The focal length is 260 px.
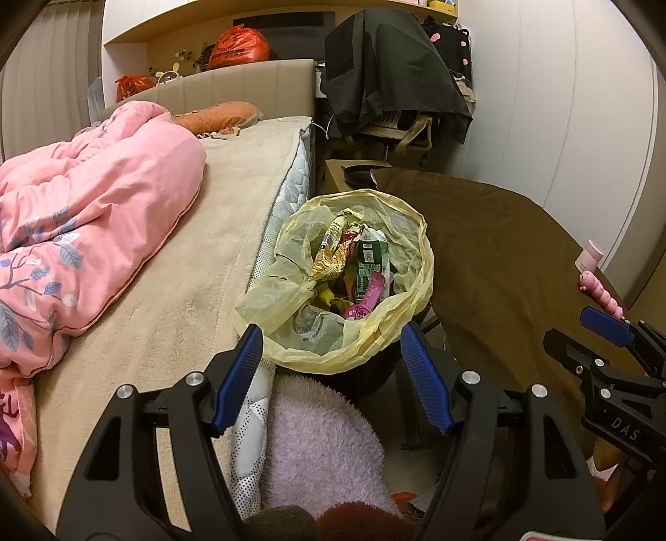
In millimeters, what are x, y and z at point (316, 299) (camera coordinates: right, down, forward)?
(-15, 39, 298)

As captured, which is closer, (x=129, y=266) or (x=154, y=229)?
(x=129, y=266)

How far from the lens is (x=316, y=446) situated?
0.662ft

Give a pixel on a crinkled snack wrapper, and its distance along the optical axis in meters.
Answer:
(333, 254), 0.321 meters

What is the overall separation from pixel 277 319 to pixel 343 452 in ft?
0.51

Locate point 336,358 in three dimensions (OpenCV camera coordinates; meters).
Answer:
(0.006, 0.076, 0.201)

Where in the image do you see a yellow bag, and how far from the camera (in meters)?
(416,283), 0.252 meters

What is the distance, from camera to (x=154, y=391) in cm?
6.8

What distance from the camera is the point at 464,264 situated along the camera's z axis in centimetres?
30.7

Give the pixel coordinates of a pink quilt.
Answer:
[83, 217]

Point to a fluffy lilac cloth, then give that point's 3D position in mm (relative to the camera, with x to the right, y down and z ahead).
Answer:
(316,449), at (-13, 176, 200)

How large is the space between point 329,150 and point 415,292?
63.06 inches

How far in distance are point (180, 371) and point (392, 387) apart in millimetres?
657

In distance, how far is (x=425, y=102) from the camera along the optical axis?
87.5 centimetres

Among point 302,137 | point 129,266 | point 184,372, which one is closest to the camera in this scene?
point 184,372

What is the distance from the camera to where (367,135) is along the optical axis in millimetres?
1162

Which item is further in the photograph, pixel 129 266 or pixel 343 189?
pixel 343 189

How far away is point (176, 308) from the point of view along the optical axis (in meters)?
0.23

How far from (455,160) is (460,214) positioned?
1.37 m

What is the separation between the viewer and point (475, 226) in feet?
1.27

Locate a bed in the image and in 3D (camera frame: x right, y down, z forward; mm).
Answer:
(233, 232), at (-134, -47, 339)

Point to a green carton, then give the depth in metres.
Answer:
(372, 259), 0.339 metres

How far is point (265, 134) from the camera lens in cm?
80.8
